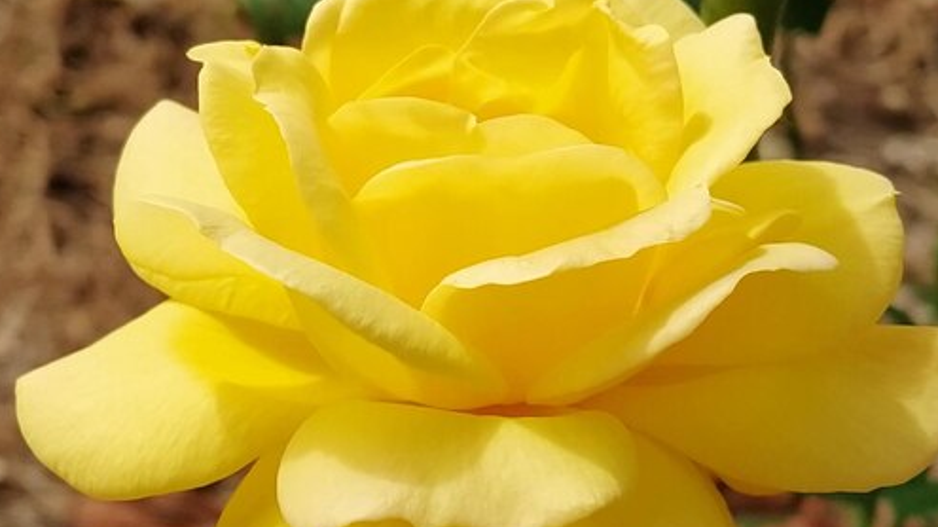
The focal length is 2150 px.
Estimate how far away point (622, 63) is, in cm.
23.0
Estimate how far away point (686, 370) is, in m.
0.234
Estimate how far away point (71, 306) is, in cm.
73.9
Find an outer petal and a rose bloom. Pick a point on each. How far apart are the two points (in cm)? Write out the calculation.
Outer petal: pixel (813, 414), depth ≈ 22.5 cm
Rose bloom: pixel (489, 342), depth ≈ 22.4 cm
Offset in the image plane ≈ 3.5 cm
Depth offset = 22.5 - 22.4 = 0.1 cm
Straight-line distance = √(offset in the image plane² + depth offset²) = √(3.5² + 0.1²) = 3.5 cm
